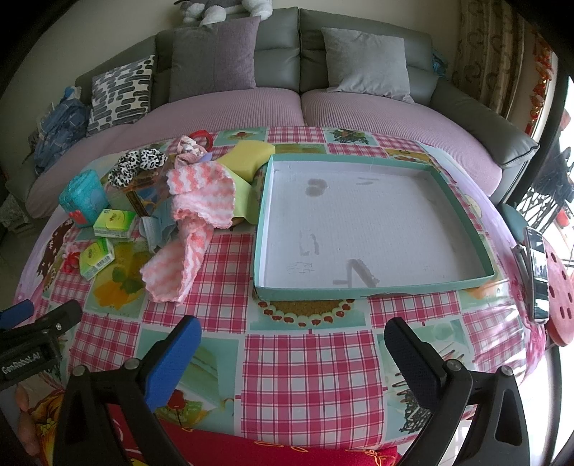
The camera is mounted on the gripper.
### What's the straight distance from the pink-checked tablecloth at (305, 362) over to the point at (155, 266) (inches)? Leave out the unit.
7.2

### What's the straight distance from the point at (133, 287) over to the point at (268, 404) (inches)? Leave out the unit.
8.2

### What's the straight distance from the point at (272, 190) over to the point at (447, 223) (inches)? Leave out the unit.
10.6

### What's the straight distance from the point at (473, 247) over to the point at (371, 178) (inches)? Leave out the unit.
7.7

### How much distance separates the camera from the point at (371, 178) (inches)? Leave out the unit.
13.1

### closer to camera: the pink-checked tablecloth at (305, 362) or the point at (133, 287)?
pink-checked tablecloth at (305, 362)

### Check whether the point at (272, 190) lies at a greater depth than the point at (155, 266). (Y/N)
Y

